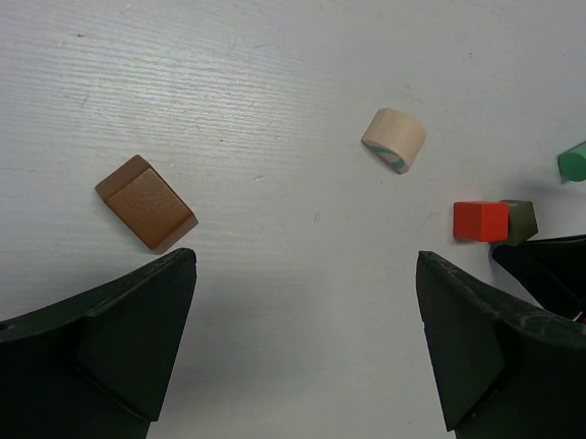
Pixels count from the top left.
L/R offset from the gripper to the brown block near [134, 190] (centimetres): 9.0 left
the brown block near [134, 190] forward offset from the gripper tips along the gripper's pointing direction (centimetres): 5.8
